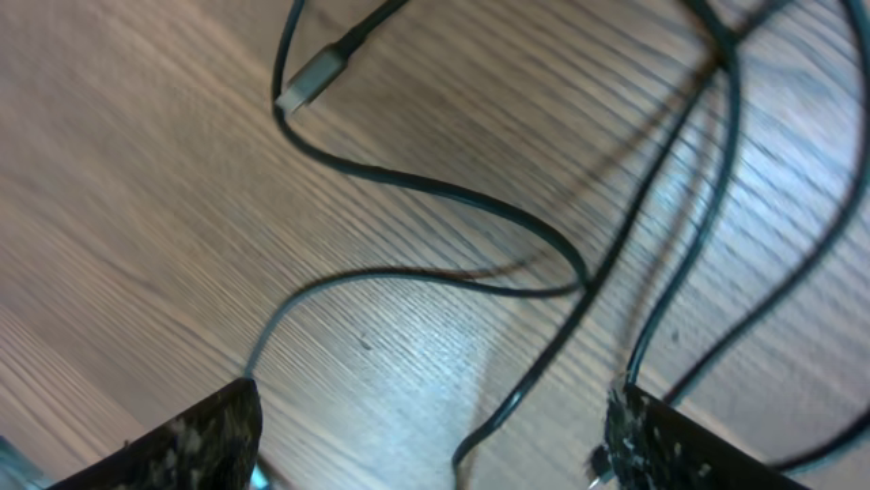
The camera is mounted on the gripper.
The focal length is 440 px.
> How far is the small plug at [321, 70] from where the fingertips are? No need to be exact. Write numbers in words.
one hundred sixty-eight millimetres
